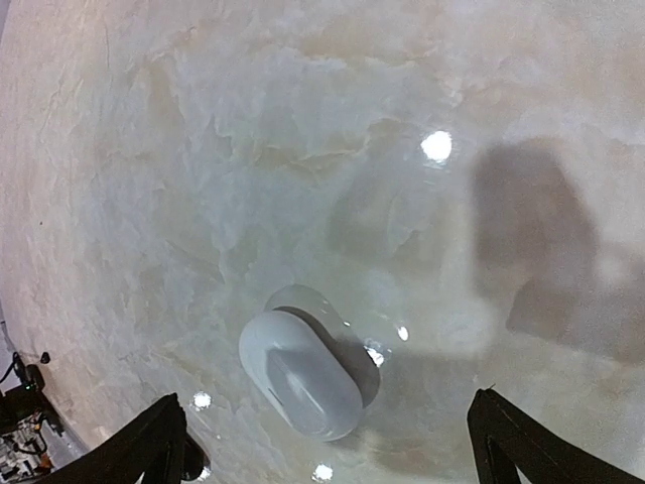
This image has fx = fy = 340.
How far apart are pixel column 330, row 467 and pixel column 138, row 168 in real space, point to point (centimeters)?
approx 21.0 cm
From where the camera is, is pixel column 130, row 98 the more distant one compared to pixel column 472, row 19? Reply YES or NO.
YES
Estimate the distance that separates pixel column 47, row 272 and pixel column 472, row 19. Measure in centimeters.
Best guess: 42.1 cm.
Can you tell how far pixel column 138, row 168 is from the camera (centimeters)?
18.7 cm or so.
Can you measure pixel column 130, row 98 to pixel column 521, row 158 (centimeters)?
It comes to 21.7 cm.
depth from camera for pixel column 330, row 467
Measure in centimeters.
It's about 16.7 cm away.
